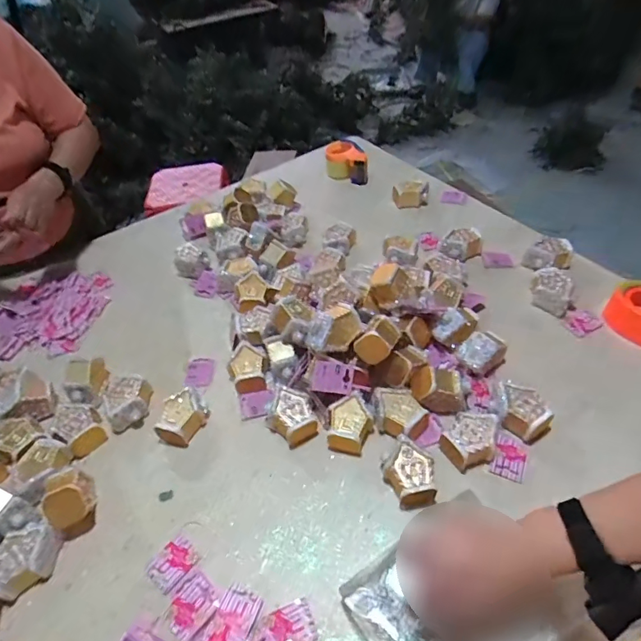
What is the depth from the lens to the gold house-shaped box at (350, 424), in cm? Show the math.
Edges: (354, 392), (354, 455)
Real size across the view: about 9.6 cm
Size in pixels = 455 - 392 = 63 px
Focal length: about 450 px
Distance = focal length * real size / size in pixels = 450 * 9.6 / 63 = 68.6 cm
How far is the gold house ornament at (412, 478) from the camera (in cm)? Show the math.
Edges: (406, 438), (406, 509)
Real size across the view: about 9.7 cm
Size in pixels = 509 - 438 = 71 px
Distance = focal length * real size / size in pixels = 450 * 9.7 / 71 = 61.5 cm
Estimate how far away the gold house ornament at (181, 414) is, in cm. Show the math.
Edges: (199, 394), (161, 440)
Real size across the view: about 9.4 cm
Size in pixels = sqrt((199 - 161)^2 + (440 - 394)^2) = 60 px
Distance = focal length * real size / size in pixels = 450 * 9.4 / 60 = 70.5 cm
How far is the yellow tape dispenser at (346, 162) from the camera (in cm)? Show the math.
Edges: (351, 141), (351, 183)
Real size across the view: about 11.0 cm
Size in pixels = 183 - 141 = 42 px
Distance = focal length * real size / size in pixels = 450 * 11.0 / 42 = 117.9 cm
